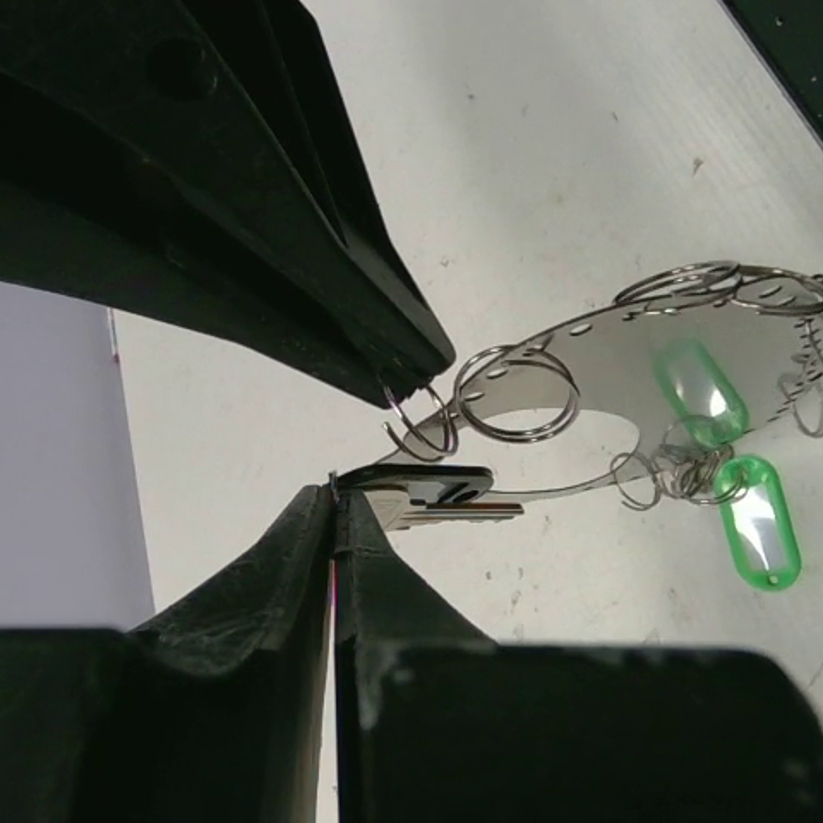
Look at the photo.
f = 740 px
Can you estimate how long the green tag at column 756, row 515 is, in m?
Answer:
0.049 meters
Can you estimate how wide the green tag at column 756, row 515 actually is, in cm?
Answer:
2.2 centimeters
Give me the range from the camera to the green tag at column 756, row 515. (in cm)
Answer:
26.7 centimeters
